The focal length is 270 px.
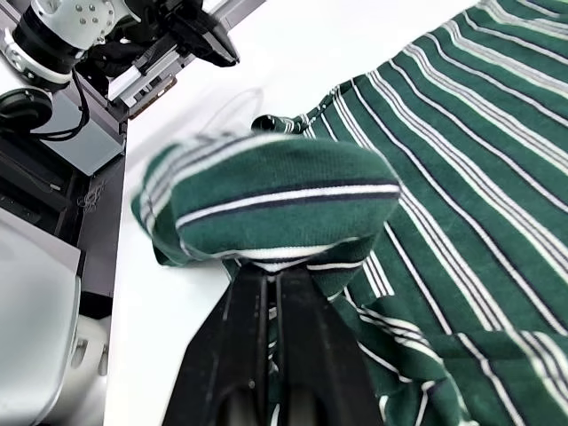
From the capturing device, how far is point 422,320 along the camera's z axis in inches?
5.39

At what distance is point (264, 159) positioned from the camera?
0.08 metres

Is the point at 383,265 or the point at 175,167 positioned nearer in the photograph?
the point at 175,167

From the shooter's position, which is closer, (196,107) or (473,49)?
(473,49)

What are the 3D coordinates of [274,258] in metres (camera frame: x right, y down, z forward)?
(-0.002, 0.009, 0.081)

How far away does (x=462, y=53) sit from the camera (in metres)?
0.24

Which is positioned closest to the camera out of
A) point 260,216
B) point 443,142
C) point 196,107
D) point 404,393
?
point 260,216

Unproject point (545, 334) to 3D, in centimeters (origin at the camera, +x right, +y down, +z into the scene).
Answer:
(10.8, 4.3, 10.9)

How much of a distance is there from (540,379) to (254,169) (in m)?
0.14

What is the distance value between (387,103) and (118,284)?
12.64 inches

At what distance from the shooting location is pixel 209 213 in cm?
8.3

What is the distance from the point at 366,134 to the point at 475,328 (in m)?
0.17

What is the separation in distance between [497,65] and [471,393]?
241 mm

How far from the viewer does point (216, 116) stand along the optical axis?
408 millimetres

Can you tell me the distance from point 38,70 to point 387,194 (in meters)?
0.36

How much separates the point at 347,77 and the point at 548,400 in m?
0.31

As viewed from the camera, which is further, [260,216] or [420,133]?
[420,133]

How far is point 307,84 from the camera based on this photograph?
0.33m

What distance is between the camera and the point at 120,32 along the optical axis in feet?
0.88

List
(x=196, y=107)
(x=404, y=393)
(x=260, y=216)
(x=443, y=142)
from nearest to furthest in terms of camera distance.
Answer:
(x=260, y=216) < (x=404, y=393) < (x=443, y=142) < (x=196, y=107)

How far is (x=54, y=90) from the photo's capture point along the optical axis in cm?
28.9

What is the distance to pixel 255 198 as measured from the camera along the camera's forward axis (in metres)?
0.08

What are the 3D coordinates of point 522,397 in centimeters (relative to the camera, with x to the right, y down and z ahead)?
(9.3, 6.5, 10.2)
